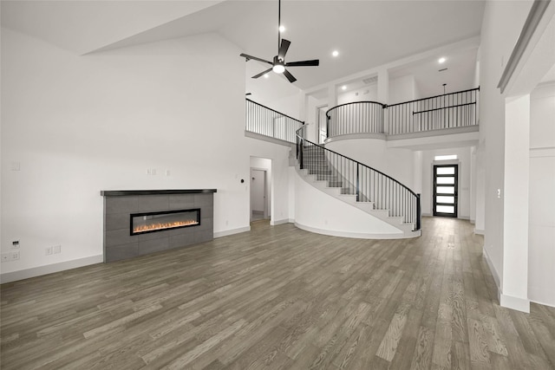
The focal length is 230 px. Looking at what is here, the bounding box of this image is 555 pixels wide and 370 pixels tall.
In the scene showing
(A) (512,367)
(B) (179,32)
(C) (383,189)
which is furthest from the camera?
(C) (383,189)

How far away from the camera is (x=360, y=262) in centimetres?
409

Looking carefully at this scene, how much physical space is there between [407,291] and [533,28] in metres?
2.92

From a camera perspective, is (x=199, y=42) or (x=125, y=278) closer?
(x=125, y=278)

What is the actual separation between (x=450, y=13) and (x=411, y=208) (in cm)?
511

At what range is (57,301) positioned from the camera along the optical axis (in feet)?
9.01

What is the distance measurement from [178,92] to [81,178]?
2.66 meters

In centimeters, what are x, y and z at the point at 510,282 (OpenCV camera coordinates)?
(273, 114, 265)

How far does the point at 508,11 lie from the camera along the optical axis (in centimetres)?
270

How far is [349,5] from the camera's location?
5.36 meters

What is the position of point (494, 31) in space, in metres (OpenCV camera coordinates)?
(3.51, -2.48, 3.65)

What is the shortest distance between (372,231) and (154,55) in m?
6.57

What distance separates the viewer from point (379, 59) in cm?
775

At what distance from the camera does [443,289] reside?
3.08 meters

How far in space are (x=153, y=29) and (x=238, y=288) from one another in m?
4.68

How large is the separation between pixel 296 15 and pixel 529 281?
6701 millimetres

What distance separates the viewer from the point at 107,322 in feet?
7.52

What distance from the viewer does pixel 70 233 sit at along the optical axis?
381 centimetres

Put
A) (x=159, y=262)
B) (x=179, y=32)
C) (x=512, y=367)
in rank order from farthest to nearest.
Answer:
(x=179, y=32) > (x=159, y=262) > (x=512, y=367)

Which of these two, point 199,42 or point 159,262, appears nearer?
point 159,262

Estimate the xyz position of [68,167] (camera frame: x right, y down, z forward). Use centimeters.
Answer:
(-349, -29, 378)

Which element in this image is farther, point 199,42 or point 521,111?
point 199,42

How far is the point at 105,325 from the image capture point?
88.6 inches
